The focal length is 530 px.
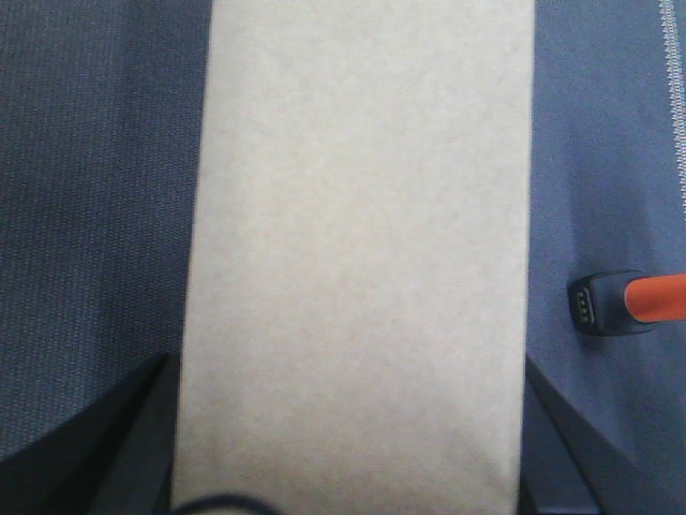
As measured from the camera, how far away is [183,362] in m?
0.073

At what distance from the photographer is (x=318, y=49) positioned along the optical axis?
7.5 cm

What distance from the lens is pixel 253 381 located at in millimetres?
71

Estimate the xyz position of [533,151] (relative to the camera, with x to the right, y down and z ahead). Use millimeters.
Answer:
(132, -58, 354)

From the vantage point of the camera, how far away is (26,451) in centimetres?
6.8

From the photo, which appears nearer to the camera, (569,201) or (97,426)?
(97,426)

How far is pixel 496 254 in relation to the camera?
0.072 metres

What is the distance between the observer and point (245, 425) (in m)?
0.070

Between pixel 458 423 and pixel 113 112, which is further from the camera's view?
pixel 113 112

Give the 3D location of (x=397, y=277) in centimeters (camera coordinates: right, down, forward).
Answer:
(0.8, 0.5, 7.1)

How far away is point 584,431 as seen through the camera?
76 millimetres

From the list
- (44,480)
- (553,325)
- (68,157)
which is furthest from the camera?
(553,325)

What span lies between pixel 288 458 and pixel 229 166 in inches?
1.56

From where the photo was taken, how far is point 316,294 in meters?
0.071

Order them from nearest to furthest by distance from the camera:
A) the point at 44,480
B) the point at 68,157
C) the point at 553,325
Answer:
the point at 44,480 < the point at 68,157 < the point at 553,325

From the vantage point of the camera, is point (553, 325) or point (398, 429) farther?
point (553, 325)

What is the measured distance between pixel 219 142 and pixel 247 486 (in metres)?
0.046

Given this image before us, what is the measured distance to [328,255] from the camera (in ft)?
0.235

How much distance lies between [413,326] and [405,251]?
0.39 inches

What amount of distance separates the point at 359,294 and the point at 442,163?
2.1cm

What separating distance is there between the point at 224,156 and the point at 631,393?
0.370 meters

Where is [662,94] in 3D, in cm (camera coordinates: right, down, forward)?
(28.3, -12.4, 45.9)

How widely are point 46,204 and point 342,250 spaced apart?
5.94 inches
